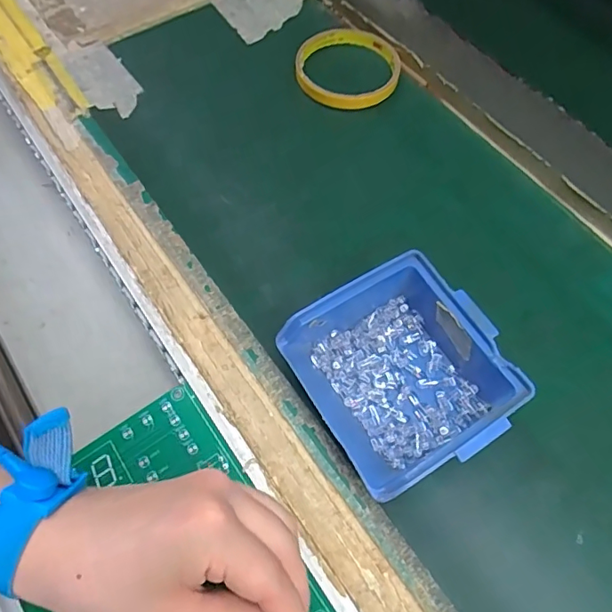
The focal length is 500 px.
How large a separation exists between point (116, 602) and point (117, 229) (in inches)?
8.96

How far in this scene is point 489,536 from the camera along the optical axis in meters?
0.262

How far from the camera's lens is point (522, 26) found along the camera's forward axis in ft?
5.776

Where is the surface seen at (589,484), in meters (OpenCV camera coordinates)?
(0.155, 0.098, 0.274)

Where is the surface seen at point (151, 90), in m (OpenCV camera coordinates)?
(-0.126, -0.176, 0.408)

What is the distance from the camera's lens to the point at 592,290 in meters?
0.320

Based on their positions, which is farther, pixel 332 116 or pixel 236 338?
pixel 332 116

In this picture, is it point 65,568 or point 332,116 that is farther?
point 332,116

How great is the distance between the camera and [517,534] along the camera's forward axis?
10.35 inches

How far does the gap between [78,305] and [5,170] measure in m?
0.205

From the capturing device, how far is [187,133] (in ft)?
1.257

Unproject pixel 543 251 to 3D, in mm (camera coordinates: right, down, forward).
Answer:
(160, -37, 337)

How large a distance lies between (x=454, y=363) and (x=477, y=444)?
0.233 ft

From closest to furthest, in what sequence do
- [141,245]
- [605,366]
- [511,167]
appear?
[605,366] → [141,245] → [511,167]

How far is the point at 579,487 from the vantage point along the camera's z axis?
0.274 m

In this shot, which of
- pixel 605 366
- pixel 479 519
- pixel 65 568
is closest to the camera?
pixel 65 568

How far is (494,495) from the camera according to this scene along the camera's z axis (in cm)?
27.1

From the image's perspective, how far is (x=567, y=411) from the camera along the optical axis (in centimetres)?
29.1

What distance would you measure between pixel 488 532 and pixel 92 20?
1.669ft

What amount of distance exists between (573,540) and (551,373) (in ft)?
0.299

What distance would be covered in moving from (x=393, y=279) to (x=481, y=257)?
87 millimetres

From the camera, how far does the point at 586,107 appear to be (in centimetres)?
198.9

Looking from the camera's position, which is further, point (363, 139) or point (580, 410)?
point (363, 139)
